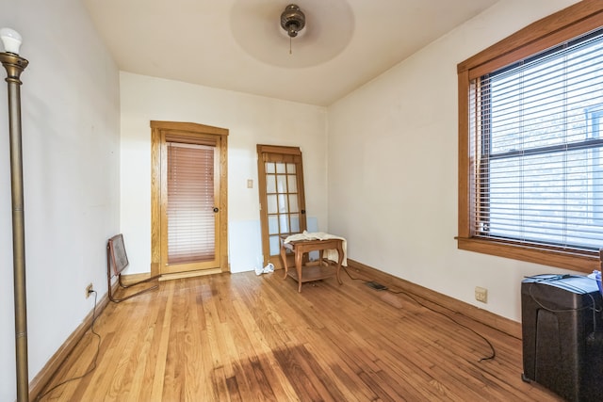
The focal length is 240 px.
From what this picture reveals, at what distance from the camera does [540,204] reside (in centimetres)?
183

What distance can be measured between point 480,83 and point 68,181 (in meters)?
3.51

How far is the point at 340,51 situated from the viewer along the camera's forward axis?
2650 mm

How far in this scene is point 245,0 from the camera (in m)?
1.96

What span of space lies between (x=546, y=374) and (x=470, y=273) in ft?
3.02

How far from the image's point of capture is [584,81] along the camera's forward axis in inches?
63.4

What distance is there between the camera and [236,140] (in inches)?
147

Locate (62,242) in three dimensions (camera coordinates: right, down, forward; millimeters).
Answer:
(-1700, 295, 1707)

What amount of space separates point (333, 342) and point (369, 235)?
1.82m

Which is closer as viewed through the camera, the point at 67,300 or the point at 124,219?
the point at 67,300

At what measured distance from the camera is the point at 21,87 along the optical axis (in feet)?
4.31

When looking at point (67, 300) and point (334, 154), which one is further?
point (334, 154)

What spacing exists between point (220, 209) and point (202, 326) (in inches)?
71.4

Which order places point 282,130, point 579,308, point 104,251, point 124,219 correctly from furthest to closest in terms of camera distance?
point 282,130 > point 124,219 > point 104,251 > point 579,308

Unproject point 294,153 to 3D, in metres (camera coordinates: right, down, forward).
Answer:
(-0.12, -0.81, 4.10)

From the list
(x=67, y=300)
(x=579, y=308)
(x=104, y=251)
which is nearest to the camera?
(x=579, y=308)

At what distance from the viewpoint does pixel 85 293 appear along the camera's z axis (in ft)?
6.72

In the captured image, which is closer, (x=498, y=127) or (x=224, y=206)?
(x=498, y=127)

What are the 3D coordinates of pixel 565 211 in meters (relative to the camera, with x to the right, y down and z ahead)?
(1.88, 0.07, 1.71)

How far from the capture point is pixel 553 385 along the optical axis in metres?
1.34

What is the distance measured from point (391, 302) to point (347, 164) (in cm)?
217

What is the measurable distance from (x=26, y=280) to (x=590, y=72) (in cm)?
369

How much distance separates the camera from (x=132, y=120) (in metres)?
3.16
